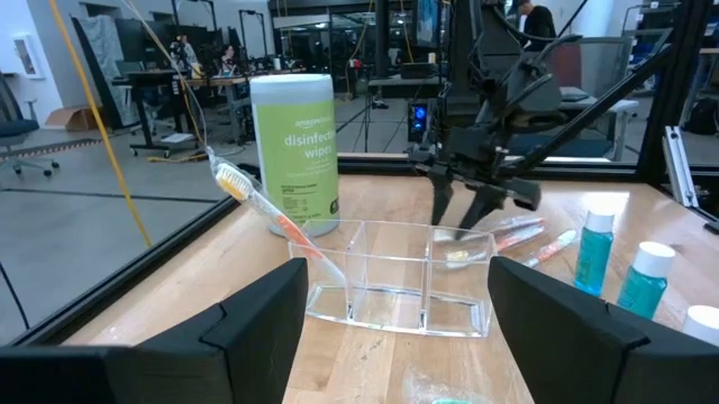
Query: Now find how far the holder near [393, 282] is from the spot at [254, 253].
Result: Roughly 197 mm in a straight line.
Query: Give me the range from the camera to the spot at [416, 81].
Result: 1168 mm from the camera.
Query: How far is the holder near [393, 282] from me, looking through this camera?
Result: 416 mm or so.
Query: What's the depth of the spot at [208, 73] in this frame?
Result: Around 3599 mm.
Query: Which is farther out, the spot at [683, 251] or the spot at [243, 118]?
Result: That would be the spot at [243, 118].
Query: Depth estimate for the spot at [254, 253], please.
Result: The spot at [254, 253] sits about 490 mm away.
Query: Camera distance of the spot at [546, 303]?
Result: That's 78 mm.
